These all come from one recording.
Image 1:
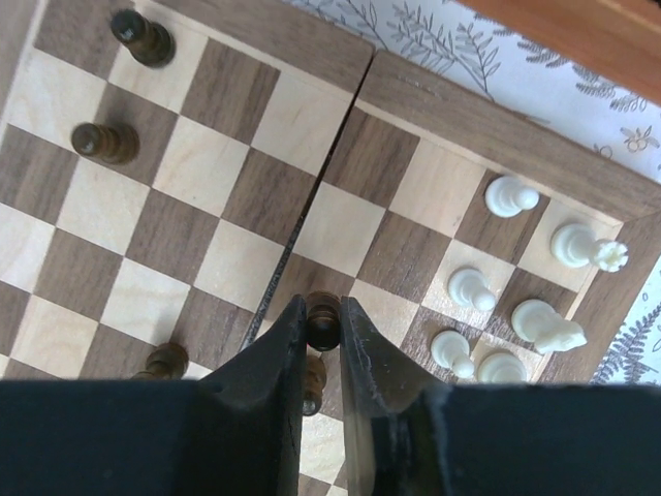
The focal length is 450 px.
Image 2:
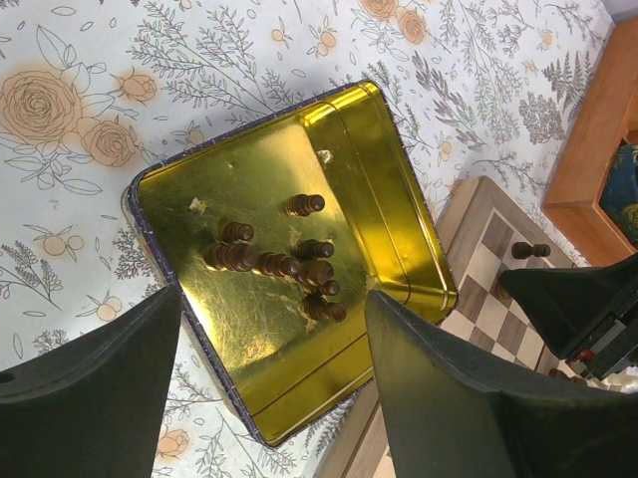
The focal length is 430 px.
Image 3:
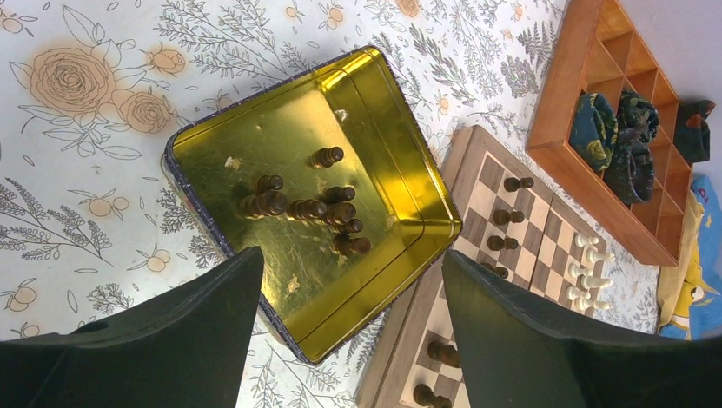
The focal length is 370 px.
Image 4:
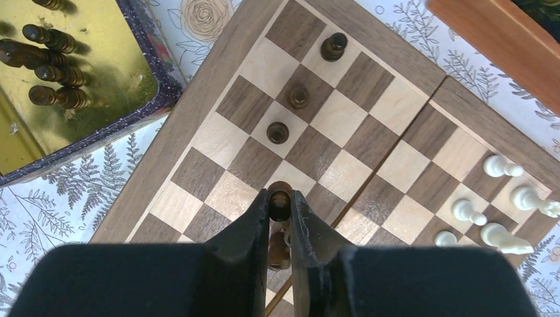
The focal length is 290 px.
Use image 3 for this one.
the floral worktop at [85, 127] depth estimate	22.4 cm
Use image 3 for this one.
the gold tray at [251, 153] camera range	27.2 cm
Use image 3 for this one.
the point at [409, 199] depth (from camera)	33.0 cm
